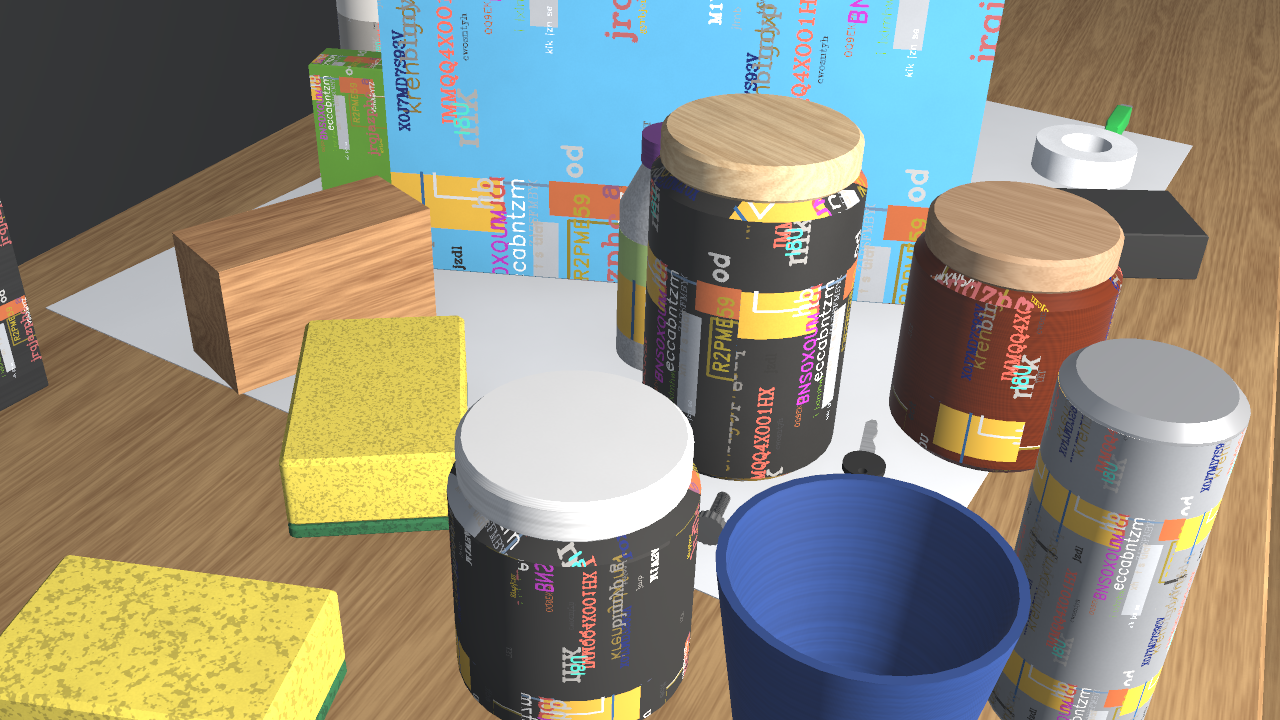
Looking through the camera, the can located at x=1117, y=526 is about 362 millimetres away.
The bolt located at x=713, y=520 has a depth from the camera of 491 millimetres.
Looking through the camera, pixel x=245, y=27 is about 1063 millimetres away.
